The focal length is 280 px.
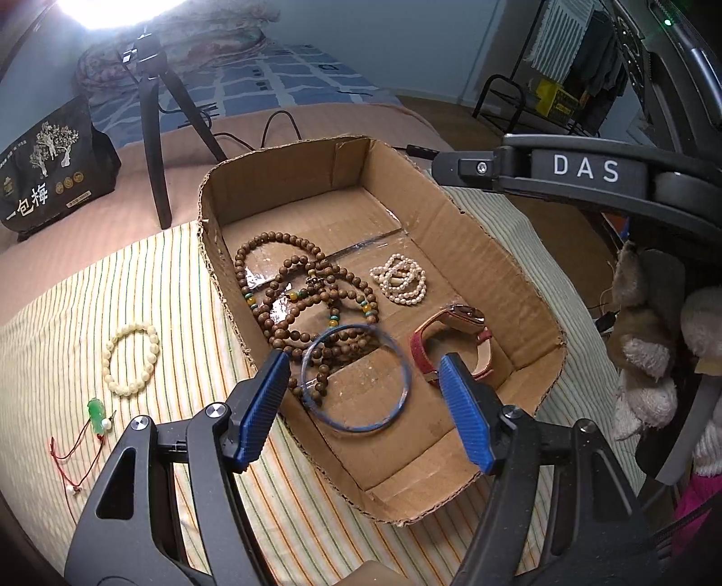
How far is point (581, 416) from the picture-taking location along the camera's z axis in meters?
0.184

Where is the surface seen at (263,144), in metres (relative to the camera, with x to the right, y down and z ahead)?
(-0.132, -0.187, 0.324)

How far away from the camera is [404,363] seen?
18.6 centimetres

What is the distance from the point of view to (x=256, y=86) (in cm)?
51.0

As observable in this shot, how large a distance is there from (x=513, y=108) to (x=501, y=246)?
8.004 feet

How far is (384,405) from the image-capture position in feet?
0.549

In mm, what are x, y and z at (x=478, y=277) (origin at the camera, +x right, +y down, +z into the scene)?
(94, -5, 212)

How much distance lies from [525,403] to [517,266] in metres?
0.098

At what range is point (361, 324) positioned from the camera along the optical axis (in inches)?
7.51

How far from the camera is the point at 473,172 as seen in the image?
4.60 inches

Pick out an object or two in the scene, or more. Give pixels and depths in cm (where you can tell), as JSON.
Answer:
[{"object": "red-strap watch", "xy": [451, 343], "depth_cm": 20.0}, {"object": "blue bangle", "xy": [357, 379]}, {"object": "cardboard box", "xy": [506, 289], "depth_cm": 19.3}, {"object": "cream bead bracelet", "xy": [131, 361]}, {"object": "striped cloth", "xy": [54, 343]}, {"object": "brown bead strand", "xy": [293, 289]}]

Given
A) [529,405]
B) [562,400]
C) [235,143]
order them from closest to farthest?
[529,405] < [562,400] < [235,143]

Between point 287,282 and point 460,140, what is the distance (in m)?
1.378

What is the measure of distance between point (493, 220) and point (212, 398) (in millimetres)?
334

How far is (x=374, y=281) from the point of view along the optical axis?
223 mm

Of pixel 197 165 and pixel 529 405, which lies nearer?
pixel 529 405

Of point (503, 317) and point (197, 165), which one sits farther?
point (197, 165)

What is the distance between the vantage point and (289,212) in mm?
249
